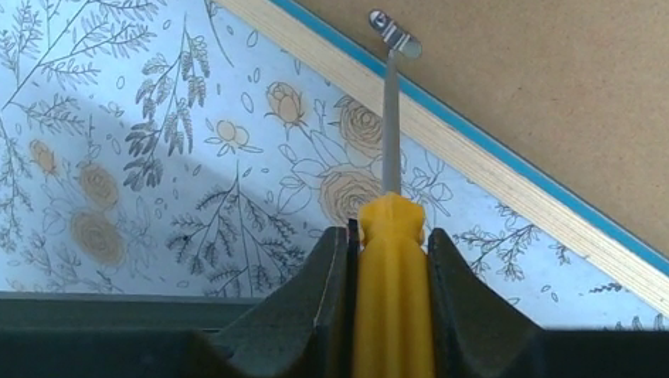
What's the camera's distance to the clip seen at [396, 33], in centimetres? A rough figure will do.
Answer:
22cm.
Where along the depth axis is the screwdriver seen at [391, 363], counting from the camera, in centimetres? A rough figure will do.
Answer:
10cm.
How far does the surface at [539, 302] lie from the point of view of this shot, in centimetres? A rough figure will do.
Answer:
26cm.
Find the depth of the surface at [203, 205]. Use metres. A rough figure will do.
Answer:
0.33m.
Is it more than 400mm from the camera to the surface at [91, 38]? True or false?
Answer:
False.
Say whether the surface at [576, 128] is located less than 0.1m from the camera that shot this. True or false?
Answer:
False.
